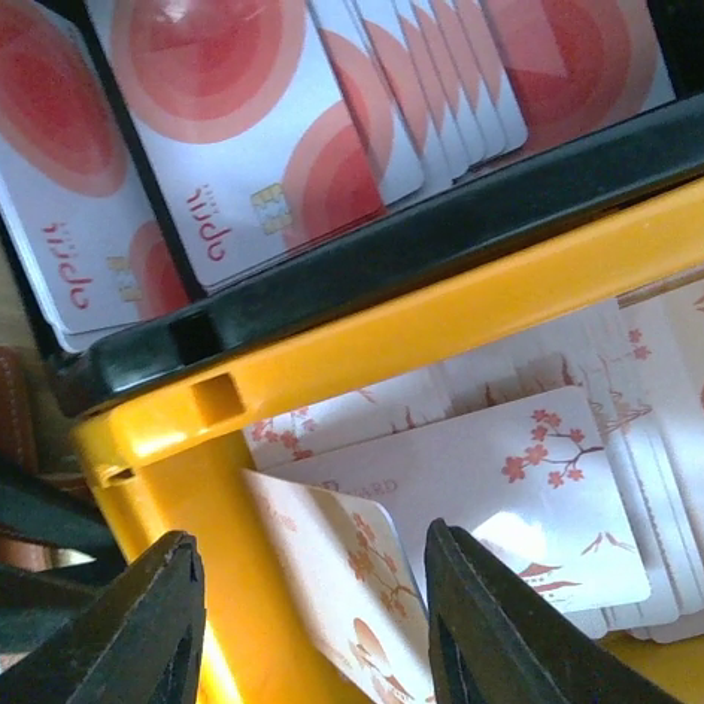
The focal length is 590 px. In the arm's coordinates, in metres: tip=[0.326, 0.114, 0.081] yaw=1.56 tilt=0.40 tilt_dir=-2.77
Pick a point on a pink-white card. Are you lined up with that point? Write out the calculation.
Pink-white card: at (246, 133)
Going straight down, the gripper lands at: (345, 473)
Offset right in the picture ~ -0.025 m
Offset up in the picture ~ 0.086 m
Picture right, in the arm's axes = (cos(yaw), sin(yaw)) = (cos(1.56), sin(1.56)) = (0.011, 1.000)
Picture up, in the arm's axes = (-sin(yaw), cos(yaw)) = (-1.000, 0.011)
Move = offset right * picture right + offset up * picture up = -0.025 * (0.011, 1.000) + 0.086 * (-1.000, 0.011) = (-0.086, -0.024) m
New position = tip + move = (0.326, 0.114) + (-0.086, -0.024) = (0.240, 0.090) m
Length of the move = sqrt((-0.086)**2 + (-0.024)**2) = 0.089 m
Lined up (within 0.02 m)? 0.089 >= 0.02, so no
